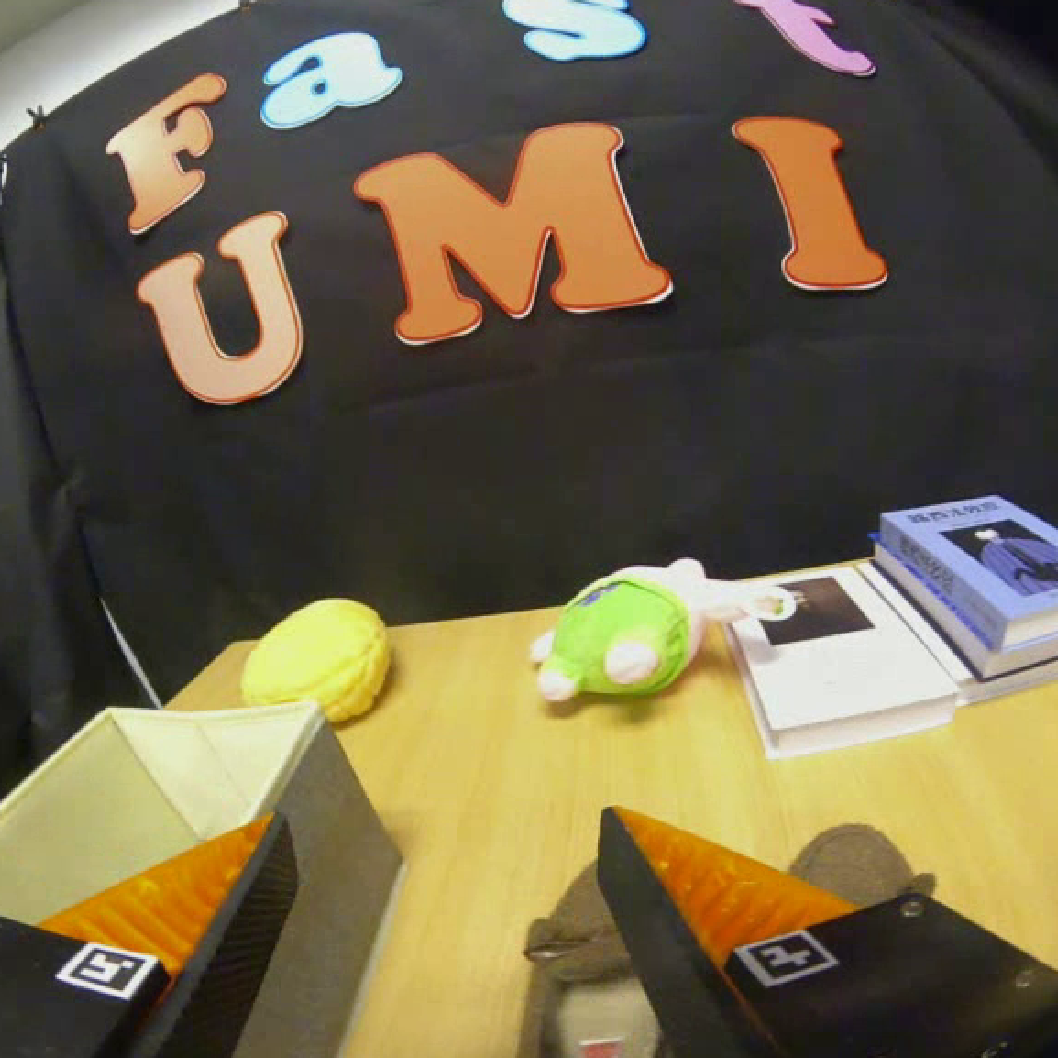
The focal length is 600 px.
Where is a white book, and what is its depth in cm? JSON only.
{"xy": [846, 683], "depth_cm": 38.7}
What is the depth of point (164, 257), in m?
0.766
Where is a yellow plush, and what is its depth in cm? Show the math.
Position in the image: (318, 661)
Endpoints: (257, 643), (387, 670)
Apparent size = √((387 − 257)² + (670 − 643)²) = 133 px
Physical size ≈ 13.8 cm
Depth = focal length × physical size ÷ apparent size = 600 × 13.8 ÷ 133 = 62.3 cm
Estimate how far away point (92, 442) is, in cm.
95.3
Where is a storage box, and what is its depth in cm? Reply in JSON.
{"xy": [154, 780], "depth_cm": 40.8}
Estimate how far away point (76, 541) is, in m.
1.008
